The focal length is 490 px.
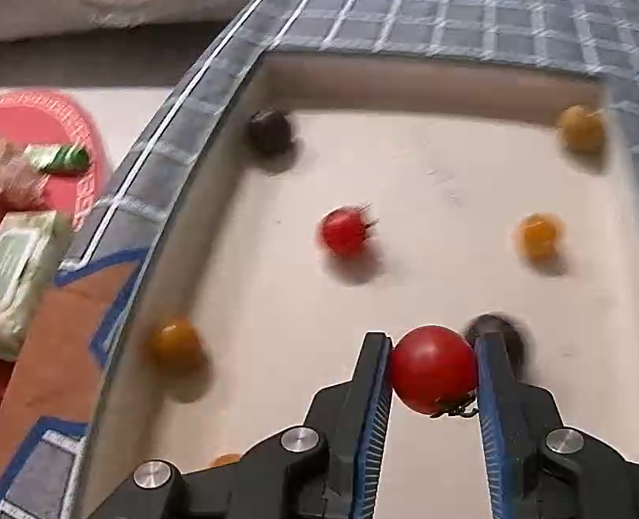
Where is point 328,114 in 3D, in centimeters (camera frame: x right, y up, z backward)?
(0.4, 8.5, -28.1)

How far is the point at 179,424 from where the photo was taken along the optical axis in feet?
0.623

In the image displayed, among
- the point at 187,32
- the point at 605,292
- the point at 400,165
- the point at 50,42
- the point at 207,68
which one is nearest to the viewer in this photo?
the point at 605,292

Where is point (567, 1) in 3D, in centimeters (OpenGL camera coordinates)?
(21.0, 23.0, -34.7)

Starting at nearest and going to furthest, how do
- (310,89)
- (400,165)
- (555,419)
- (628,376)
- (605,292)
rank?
(555,419), (628,376), (605,292), (400,165), (310,89)

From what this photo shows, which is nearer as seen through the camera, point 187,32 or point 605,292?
point 605,292

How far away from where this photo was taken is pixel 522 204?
226 millimetres

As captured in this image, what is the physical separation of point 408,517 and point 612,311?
12.5 cm

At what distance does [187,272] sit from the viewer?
21.6cm

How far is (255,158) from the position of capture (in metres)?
0.269

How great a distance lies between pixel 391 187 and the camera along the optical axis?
0.796 feet

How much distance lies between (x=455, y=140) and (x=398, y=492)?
7.27 inches

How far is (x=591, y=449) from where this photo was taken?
0.070 meters

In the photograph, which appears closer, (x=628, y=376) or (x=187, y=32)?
(x=628, y=376)

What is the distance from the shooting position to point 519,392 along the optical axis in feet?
0.304

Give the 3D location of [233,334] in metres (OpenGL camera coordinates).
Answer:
(-0.038, -0.032, -0.209)

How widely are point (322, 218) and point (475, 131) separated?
0.103m

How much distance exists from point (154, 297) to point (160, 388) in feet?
0.123

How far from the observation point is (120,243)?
0.245 meters

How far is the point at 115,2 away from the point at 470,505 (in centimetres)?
142.2

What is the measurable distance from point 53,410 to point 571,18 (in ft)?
1.470

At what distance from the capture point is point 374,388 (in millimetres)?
101

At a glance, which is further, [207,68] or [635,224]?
[207,68]
